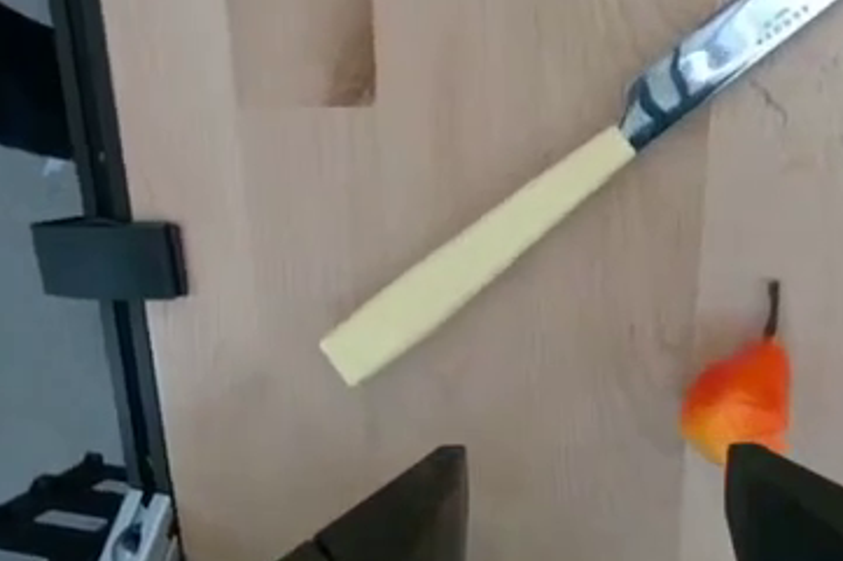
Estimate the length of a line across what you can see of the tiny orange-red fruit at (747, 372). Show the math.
Actual size ≈ 2.4 cm
Opposite edges: (699, 372), (790, 372)
Apparent size = 790 − 699 = 91 px
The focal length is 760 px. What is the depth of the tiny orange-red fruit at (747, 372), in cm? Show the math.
Depth = focal length × actual size ÷ apparent size = 760 × 2.4 ÷ 91 = 20.0 cm
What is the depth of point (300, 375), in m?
0.253
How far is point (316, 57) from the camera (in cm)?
21.9
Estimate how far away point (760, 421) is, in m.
0.194
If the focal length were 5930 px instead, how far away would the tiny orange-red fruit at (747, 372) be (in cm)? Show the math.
Depth = focal length × actual size ÷ apparent size = 5930 × 2.4 ÷ 91 = 156.4 cm
